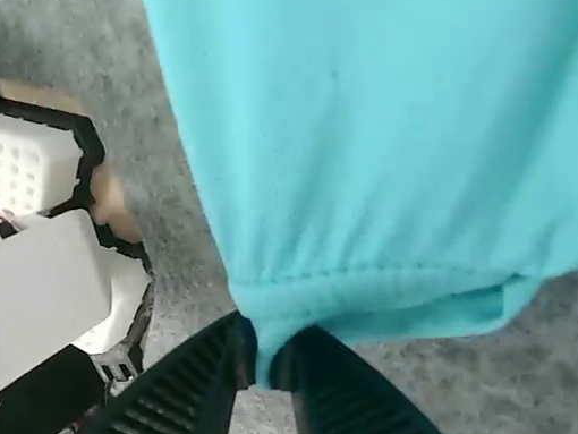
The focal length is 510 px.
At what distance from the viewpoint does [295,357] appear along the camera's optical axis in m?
0.12

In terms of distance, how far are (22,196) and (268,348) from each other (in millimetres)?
125

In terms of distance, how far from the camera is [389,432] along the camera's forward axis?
88 mm

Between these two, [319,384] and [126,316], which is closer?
[319,384]

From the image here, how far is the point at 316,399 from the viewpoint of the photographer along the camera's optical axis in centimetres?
9.8

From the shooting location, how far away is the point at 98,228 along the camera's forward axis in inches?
8.42

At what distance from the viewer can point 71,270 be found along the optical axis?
19.7cm

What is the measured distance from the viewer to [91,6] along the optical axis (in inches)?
6.51

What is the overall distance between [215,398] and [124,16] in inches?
4.76

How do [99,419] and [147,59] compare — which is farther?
[147,59]

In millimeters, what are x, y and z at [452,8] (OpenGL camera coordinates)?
(32, 40, -101)

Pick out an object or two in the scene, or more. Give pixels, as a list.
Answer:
- teal shirt [399, 125]

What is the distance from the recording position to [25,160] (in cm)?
18.9

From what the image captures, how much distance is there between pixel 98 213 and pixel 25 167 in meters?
0.03

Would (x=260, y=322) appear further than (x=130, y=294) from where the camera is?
No

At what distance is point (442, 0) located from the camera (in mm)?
101

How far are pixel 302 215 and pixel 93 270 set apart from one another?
0.394ft

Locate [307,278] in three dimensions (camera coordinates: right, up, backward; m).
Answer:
(0.004, -0.015, -0.122)
